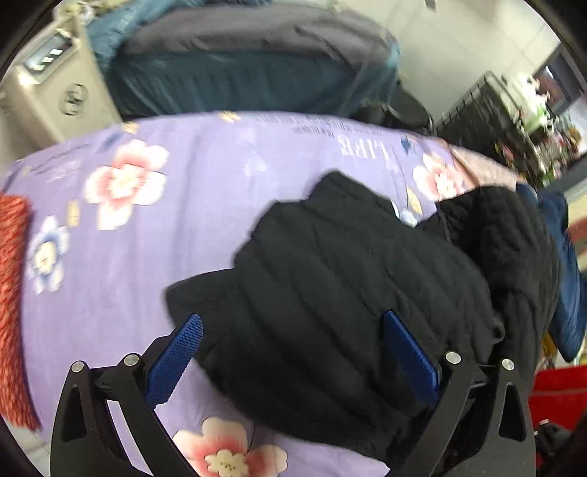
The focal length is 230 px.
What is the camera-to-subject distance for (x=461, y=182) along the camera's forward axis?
37.9 cm

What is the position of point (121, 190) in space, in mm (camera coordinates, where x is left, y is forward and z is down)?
(257, 257, -85)

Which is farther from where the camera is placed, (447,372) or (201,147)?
(201,147)

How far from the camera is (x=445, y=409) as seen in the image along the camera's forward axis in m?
0.039

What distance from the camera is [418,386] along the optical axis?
0.215ft

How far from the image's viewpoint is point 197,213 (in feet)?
0.881

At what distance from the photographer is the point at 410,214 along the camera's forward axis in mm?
325

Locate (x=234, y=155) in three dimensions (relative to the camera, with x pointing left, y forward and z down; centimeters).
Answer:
(8.4, 30.0, -13.2)

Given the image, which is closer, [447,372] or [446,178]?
[447,372]

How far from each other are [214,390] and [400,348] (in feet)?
0.728

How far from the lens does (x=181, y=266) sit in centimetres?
24.7

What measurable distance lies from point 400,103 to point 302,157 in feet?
2.626

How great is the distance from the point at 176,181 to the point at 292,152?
0.573 feet

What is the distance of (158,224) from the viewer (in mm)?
255

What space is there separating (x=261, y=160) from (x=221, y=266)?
16.0 cm

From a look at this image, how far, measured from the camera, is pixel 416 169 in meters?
0.359

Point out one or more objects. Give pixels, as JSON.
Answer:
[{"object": "black quilted jacket", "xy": [352, 279]}, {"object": "blue-grey covered bed", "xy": [249, 65]}, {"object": "red patterned cloth", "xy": [11, 279]}, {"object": "white machine", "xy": [48, 84]}]

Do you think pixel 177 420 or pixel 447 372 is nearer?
pixel 447 372
